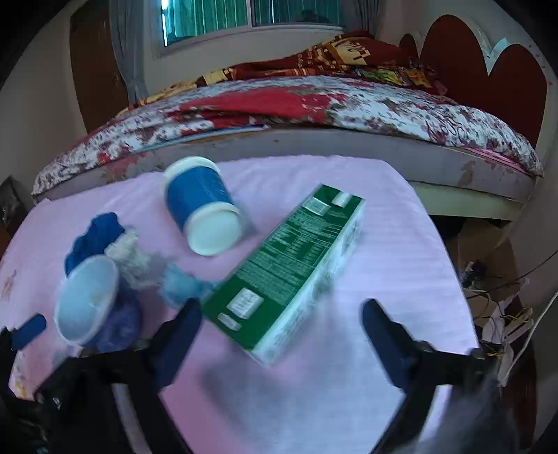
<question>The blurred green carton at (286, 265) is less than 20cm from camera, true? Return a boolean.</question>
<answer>True</answer>
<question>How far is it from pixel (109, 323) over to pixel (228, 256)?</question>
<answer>12.0cm</answer>
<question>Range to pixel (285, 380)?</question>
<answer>11.7cm</answer>
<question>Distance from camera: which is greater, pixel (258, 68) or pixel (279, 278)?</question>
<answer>Pixel (258, 68)</answer>
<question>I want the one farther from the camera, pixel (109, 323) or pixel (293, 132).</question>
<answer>Pixel (293, 132)</answer>
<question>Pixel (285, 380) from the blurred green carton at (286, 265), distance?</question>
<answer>7.6cm</answer>
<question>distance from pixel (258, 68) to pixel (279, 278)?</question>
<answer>138.0cm</answer>
